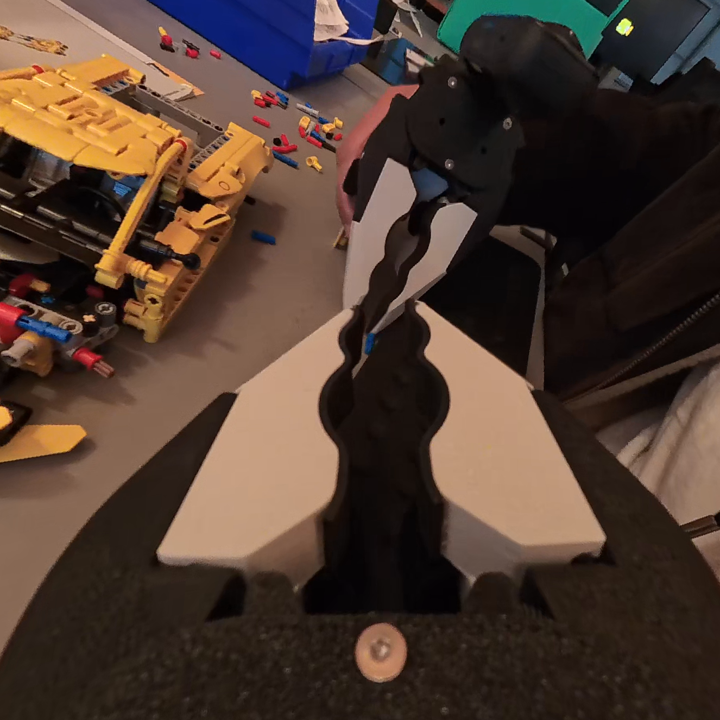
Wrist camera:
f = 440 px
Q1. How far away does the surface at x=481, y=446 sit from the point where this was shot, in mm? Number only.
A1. 81

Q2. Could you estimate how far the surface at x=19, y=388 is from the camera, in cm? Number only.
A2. 18.3

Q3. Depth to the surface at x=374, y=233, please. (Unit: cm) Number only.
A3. 25.7

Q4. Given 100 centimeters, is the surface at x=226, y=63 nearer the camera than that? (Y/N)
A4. Y.

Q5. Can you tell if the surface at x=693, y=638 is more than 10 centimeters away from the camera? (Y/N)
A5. N.

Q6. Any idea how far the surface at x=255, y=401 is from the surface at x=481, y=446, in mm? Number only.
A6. 47

